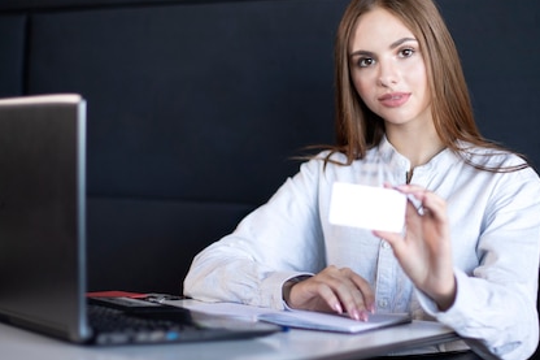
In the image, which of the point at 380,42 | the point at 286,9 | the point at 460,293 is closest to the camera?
the point at 460,293

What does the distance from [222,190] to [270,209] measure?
564 millimetres

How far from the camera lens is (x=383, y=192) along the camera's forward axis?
133 centimetres

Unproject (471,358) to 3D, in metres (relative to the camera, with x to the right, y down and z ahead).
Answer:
(0.36, 0.31, 1.69)

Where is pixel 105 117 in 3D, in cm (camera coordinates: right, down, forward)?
(-48, -18, 280)

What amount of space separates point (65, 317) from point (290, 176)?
1335 millimetres

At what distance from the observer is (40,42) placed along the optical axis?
2.94 metres

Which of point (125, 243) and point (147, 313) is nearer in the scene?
point (147, 313)

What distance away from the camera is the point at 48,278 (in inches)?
47.7

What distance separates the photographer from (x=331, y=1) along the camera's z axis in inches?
95.9

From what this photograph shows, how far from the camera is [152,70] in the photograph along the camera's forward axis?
272 cm

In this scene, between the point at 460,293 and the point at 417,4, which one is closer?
the point at 460,293

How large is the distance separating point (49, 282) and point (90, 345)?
0.09 meters

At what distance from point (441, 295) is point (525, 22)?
3.18ft

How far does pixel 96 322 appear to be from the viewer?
1.29 metres

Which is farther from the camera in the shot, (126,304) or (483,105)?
(483,105)

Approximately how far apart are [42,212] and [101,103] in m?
1.63

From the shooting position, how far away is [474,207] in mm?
1779

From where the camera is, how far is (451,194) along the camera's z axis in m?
1.83

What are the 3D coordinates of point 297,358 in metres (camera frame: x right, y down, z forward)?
(0.03, 0.21, 1.15)

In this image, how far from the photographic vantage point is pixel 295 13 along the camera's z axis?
97.9 inches

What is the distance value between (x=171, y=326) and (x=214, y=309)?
1.18ft

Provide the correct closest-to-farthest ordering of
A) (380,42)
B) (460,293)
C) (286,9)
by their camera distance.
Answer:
1. (460,293)
2. (380,42)
3. (286,9)
